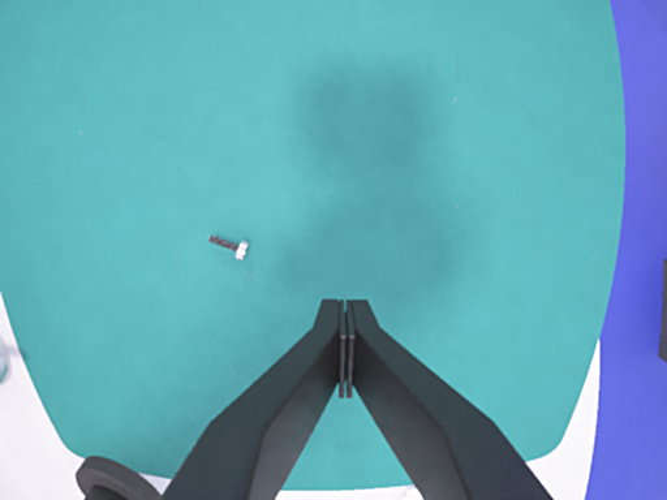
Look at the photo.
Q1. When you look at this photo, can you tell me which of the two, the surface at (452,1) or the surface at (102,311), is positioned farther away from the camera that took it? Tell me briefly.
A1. The surface at (102,311) lies farther out.

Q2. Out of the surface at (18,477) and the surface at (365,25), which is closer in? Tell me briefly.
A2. It looks like the surface at (365,25) is nearer.

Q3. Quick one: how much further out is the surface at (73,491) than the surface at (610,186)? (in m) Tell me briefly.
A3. Close to 0.074 m.

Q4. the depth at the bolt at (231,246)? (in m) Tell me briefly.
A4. Around 0.165 m.

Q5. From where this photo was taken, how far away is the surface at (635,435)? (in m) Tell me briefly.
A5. Roughly 1.213 m.

